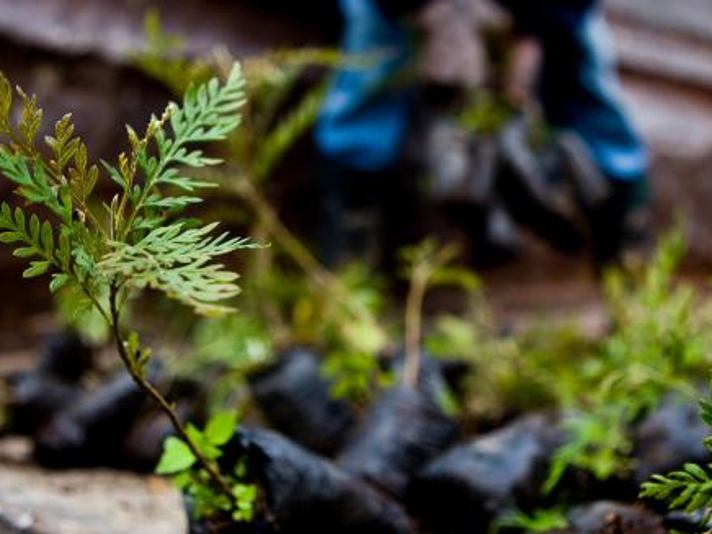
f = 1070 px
(1) For this image, determine the depth of the young seedling plant at 118,232. Give it in cm. Round it.
Solution: The camera's distance to the young seedling plant at 118,232 comes out to 55 centimetres.
